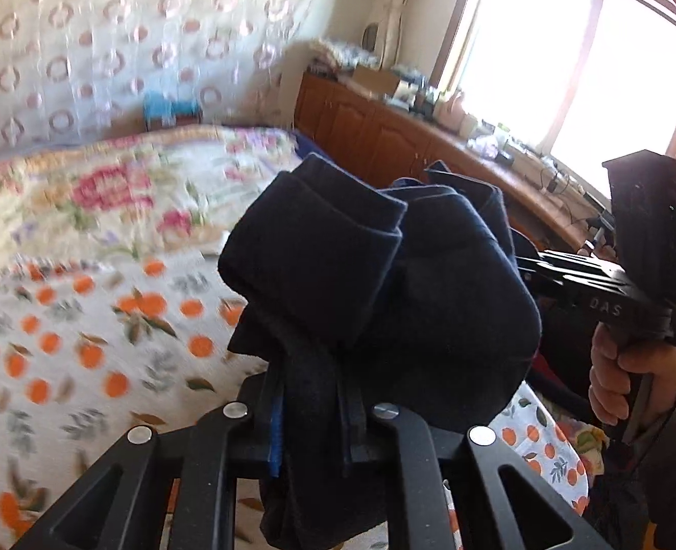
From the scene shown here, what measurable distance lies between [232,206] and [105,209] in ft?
1.174

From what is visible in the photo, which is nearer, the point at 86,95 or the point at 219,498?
the point at 219,498

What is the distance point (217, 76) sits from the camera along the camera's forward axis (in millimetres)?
1525

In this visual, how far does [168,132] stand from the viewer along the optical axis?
3.501 ft

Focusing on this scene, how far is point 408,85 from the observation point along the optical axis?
1560 mm

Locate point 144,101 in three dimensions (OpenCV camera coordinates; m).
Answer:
(-1.085, -1.001, 1.359)

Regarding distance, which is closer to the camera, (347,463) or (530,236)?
(347,463)

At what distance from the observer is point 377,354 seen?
105mm

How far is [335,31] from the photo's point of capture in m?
1.720

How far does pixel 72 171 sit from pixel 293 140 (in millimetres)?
938

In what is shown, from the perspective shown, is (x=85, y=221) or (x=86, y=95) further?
(x=86, y=95)

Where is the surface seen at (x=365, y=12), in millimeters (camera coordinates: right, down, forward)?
(247, -1897, 1695)

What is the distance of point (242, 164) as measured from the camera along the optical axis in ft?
3.313

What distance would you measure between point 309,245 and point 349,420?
49 millimetres

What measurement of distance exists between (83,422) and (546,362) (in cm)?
95.2

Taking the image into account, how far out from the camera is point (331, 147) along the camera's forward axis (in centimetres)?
183.3

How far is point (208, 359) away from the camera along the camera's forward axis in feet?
0.756
